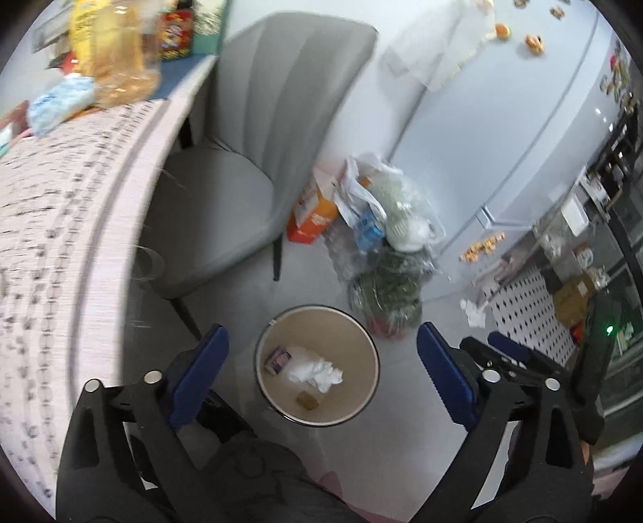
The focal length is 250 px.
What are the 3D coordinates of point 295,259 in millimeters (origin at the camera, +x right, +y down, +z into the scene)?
(-109, 6, 1049)

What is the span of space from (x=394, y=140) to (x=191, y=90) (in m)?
0.867

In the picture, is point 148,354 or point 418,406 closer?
point 148,354

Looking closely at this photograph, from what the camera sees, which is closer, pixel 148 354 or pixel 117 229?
pixel 117 229

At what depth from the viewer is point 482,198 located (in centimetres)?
61.0

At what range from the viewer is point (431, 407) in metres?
0.836

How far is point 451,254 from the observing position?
2.491ft

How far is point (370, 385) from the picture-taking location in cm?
43.9

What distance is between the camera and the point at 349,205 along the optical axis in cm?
89.0

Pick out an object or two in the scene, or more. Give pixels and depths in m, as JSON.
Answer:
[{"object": "white tissue", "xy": [316, 372], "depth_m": 0.615}, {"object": "small carton", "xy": [278, 360], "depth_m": 0.609}, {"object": "tan scrap", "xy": [308, 400], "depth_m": 0.575}]

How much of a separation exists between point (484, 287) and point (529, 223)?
66.5 cm

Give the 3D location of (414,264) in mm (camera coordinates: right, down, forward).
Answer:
(303, 21, 757)

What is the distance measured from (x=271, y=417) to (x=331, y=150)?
40.22 inches

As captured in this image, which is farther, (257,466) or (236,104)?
(236,104)

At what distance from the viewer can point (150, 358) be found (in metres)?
0.663

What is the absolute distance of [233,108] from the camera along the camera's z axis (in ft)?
1.885

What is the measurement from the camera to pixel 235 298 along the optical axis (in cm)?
88.1

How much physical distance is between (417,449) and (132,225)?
1.120 meters
